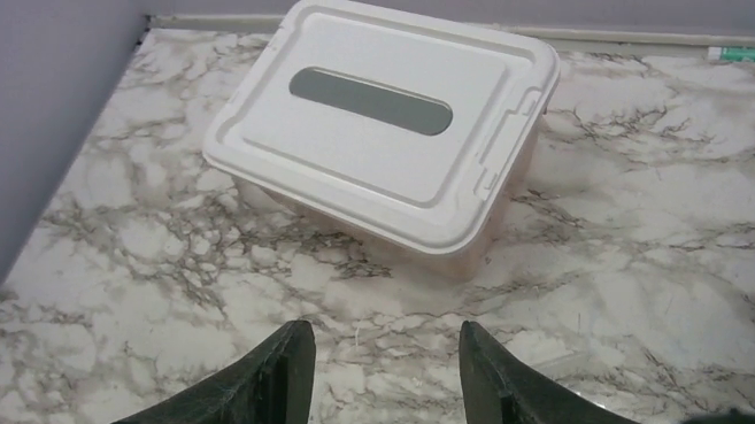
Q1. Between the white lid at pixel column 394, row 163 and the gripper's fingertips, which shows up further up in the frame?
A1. The white lid at pixel column 394, row 163 is further up in the frame.

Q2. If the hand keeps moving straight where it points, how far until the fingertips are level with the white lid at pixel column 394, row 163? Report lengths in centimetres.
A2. Still 24.7 centimetres.

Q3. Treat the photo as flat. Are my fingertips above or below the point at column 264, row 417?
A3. In the photo, the fingertips are above the point at column 264, row 417.

